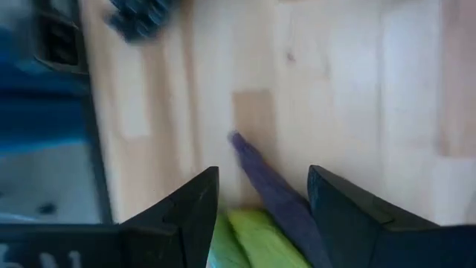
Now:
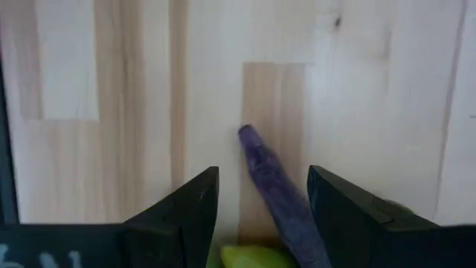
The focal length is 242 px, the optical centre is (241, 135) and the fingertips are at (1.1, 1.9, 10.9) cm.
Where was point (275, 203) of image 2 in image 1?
[260, 184]
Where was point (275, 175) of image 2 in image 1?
[259, 165]
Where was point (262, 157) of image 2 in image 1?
[248, 154]
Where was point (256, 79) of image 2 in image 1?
[240, 101]
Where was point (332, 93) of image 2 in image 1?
[292, 106]
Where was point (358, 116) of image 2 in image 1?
[314, 120]
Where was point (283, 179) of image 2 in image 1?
[266, 167]
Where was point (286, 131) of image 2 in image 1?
[264, 134]
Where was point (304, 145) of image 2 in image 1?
[278, 143]
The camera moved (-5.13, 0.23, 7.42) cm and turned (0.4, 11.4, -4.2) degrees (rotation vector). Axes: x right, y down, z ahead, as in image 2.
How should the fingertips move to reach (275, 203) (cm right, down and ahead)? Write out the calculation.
Match in image 1: (260, 184)
Lens distortion: small
Corrected for the turn = (260, 184) rotated by (-0.4, -11.4, 4.2) degrees = (208, 186)
Parallax in x = 208 - 275 = -67 px
Pixels from centre = 208 - 241 = -33 px
Depth = (focal length · move right - pixels from centre · move ahead) / parallax = (242 · (-5.13) - (-33) · 7.42) / (-67) = (-1241.46 - (-244.86)) / (-67) = -996.6 / (-67) = 14.9 cm
Right of the camera = (x - centre x) · depth / focal length = (275 - 241) · 14.9 / 242 = 2.1 cm
Down from the camera = (y - centre y) · depth / focal length = (203 - 135) · 14.9 / 242 = 4.2 cm
From the fingertips = (right, down, depth) - fingertips = (2.1, 4.2, 14.9) - (1.1, 1.9, 10.9) = (1.0, 2.3, 4.0) cm
Would closing now pinch that exact spot? no
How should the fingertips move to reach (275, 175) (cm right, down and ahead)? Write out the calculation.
Match in image 1: (259, 165)
Lens distortion: small
Corrected for the turn = (259, 165) rotated by (-0.4, -11.4, 4.2) degrees = (208, 166)
Parallax in x = 208 - 275 = -67 px
Pixels from centre = 208 - 241 = -33 px
Depth = (focal length · move right - pixels from centre · move ahead) / parallax = (242 · (-5.13) - (-33) · 7.42) / (-67) = (-1241.46 - (-244.86)) / (-67) = -996.6 / (-67) = 14.9 cm
Right of the camera = (x - centre x) · depth / focal length = (275 - 241) · 14.9 / 242 = 2.1 cm
Down from the camera = (y - centre y) · depth / focal length = (175 - 135) · 14.9 / 242 = 2.5 cm
From the fingertips = (right, down, depth) - fingertips = (2.1, 2.5, 14.9) - (1.1, 1.9, 10.9) = (1.0, 0.6, 4.0) cm
Would closing now pinch that exact spot? no
